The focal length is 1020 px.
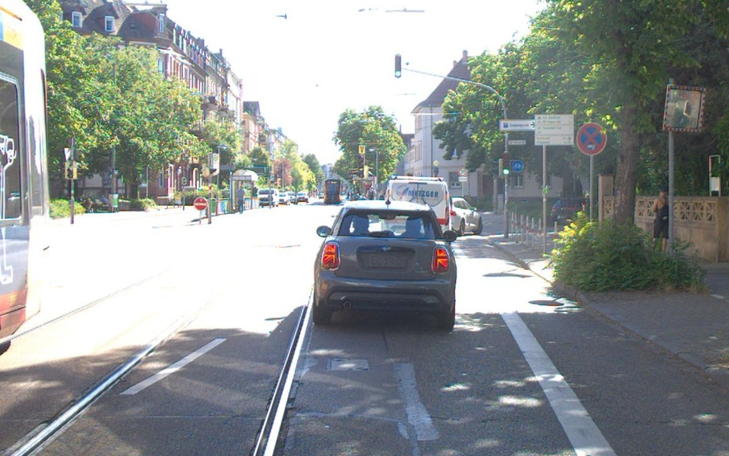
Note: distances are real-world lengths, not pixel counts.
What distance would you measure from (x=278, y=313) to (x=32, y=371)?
437cm

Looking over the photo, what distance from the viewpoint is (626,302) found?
15.7m

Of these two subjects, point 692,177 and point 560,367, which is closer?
point 560,367

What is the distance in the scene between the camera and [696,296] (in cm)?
1572

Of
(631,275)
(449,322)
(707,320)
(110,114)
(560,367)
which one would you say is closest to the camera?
(560,367)

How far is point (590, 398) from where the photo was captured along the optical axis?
316 inches

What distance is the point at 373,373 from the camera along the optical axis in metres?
8.87

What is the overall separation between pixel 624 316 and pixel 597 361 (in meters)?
4.10

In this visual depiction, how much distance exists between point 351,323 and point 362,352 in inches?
86.7

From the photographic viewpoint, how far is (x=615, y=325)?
1329 cm

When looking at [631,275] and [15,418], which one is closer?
[15,418]

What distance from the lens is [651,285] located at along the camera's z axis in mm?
16664

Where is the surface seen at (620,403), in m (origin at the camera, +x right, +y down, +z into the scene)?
(2.01, 1.31, 7.97)

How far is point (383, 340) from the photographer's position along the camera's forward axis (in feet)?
36.0

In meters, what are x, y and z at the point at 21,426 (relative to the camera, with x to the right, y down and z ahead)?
(-2.27, 1.26, 6.96)

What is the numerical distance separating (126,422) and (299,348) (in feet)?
11.7

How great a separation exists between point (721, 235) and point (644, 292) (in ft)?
22.4

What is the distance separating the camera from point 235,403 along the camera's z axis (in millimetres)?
7595

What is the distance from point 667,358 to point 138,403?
5.53 meters

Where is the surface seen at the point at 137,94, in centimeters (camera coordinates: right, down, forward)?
(-1662, -934, 7554)

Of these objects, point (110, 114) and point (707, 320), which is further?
point (110, 114)

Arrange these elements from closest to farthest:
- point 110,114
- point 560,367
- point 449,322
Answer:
point 560,367 → point 449,322 → point 110,114

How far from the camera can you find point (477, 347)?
10.7 m
